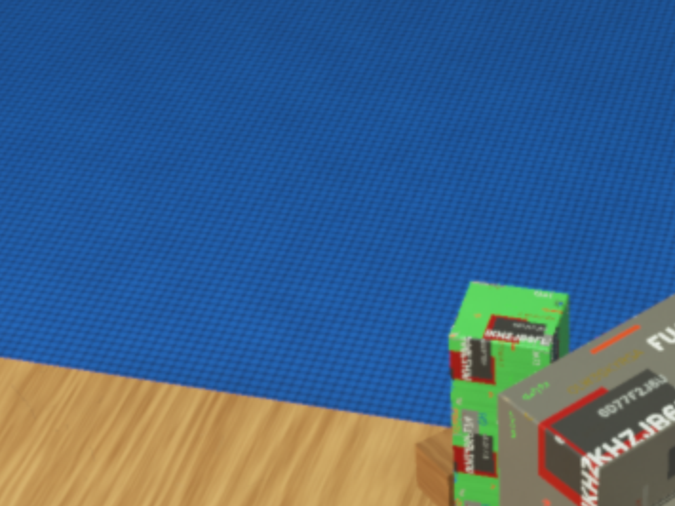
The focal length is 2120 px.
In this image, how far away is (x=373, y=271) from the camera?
7.540 ft

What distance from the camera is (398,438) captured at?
117.6 centimetres

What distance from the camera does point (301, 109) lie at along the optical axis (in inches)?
100.88

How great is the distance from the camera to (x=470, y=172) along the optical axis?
2436 millimetres

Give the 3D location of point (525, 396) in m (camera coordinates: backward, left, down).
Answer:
(-0.770, -0.069, 0.052)

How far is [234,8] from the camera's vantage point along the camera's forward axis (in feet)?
9.062

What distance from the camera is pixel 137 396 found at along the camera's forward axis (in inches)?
47.99

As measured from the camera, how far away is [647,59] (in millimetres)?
2605

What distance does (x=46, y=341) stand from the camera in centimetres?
223.6

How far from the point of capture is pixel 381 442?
1.174 m
